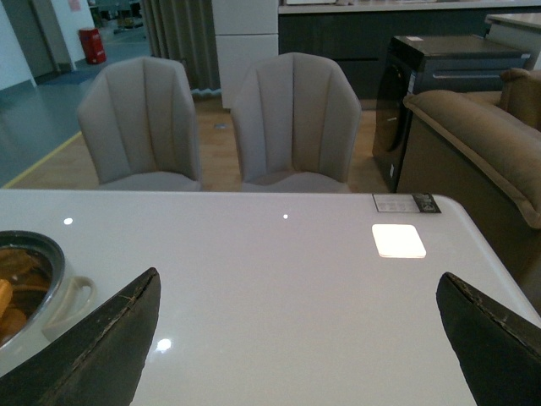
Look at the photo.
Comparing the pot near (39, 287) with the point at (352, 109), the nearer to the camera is the pot near (39, 287).
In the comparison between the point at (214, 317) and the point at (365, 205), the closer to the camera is the point at (214, 317).
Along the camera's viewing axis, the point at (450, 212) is 0.744 m out.
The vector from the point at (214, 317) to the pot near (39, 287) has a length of 0.247 m.
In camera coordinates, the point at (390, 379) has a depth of 0.428 m.
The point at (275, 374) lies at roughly 0.433 m from the camera.
